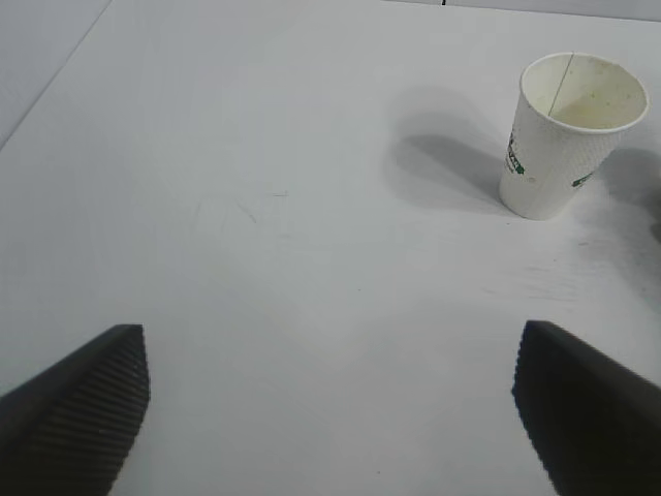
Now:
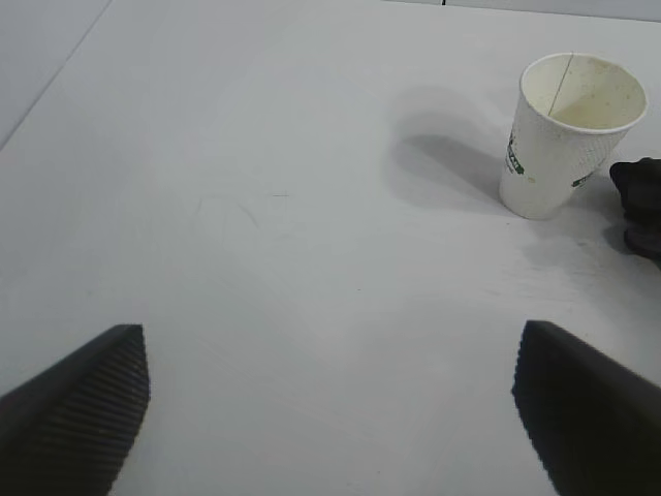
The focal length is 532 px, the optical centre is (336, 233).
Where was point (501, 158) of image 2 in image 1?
[501, 158]
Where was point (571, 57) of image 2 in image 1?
[571, 57]
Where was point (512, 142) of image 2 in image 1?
[512, 141]
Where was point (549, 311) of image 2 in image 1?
[549, 311]
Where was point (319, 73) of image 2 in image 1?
[319, 73]
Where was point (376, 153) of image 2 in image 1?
[376, 153]
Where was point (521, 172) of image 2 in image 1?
[521, 171]
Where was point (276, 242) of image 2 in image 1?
[276, 242]
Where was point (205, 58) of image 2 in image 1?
[205, 58]
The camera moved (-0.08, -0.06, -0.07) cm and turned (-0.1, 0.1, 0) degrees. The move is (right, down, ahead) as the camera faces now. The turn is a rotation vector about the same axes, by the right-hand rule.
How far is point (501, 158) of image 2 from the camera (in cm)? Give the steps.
In image 1: (501, 158)
Lens distortion: small
With the camera's turn undone = (501, 158) rotated by (0.1, -0.1, 0) degrees = (500, 157)
Disparity in x = 500 - 501 = -1 px, too small to triangulate
Estimated depth ~ 50.7 cm
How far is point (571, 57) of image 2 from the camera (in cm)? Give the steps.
In image 1: (571, 57)
Lens distortion: small
With the camera's turn undone = (571, 57) rotated by (0.1, -0.1, 0) degrees = (570, 56)
Disparity in x = 570 - 571 = -1 px, too small to triangulate
Estimated depth ~ 41.0 cm
